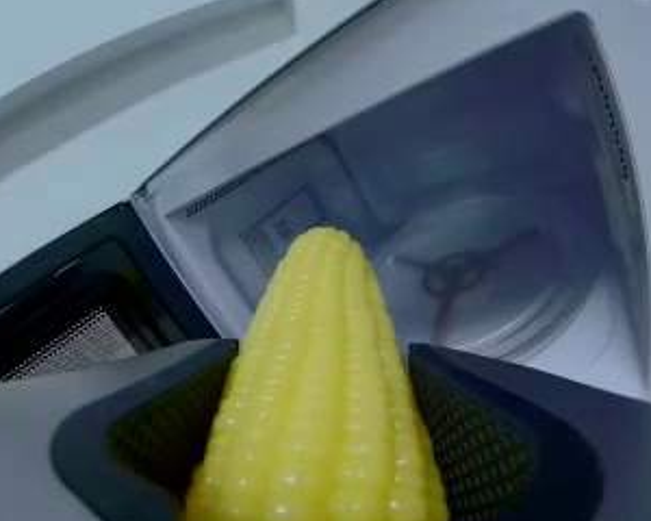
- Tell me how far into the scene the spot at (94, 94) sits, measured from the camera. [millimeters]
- Approximately 807 mm.
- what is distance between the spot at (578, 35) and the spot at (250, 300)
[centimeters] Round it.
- Approximately 30 cm.
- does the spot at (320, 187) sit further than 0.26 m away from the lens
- Yes.
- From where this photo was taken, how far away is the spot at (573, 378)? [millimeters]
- Approximately 161 mm.
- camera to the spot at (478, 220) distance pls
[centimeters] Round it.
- Approximately 35 cm.
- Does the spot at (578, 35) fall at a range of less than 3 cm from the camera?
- No.
